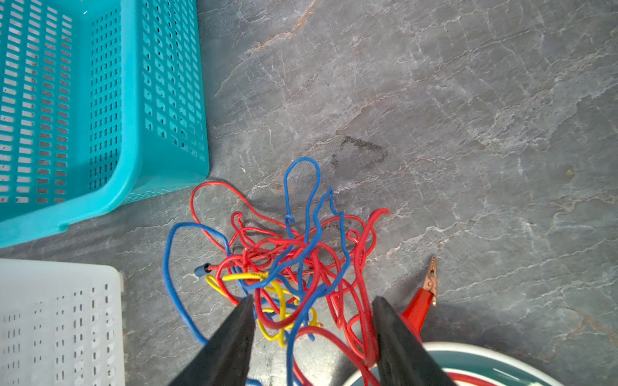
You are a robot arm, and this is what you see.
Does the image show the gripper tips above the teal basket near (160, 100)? No.
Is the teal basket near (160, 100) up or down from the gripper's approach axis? To aim directly at the teal basket near (160, 100), the end effector must shift, in its own frame, up.
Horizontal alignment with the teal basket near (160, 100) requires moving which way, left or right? Easy: left.
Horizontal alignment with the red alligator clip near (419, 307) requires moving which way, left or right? Easy: right.
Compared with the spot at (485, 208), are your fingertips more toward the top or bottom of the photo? The fingertips are nearer the bottom of the photo than the spot at (485, 208).
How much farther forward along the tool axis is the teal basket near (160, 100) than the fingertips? About 11.1 centimeters, forward only.
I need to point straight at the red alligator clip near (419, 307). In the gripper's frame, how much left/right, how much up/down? Shift 7.9 centimeters to the right and 5.7 centimeters down.
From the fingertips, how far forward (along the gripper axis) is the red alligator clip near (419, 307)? The red alligator clip near (419, 307): 4.0 centimeters.
